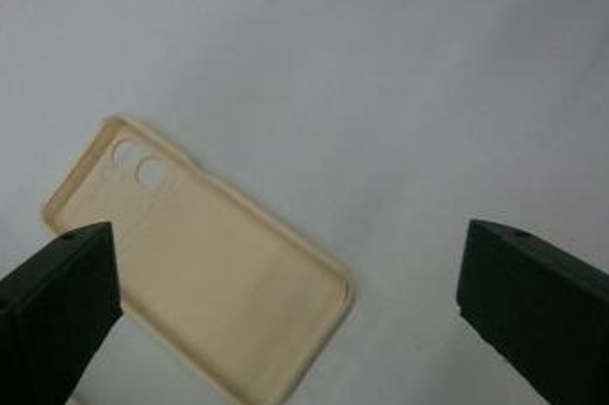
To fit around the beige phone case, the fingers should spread three inches.
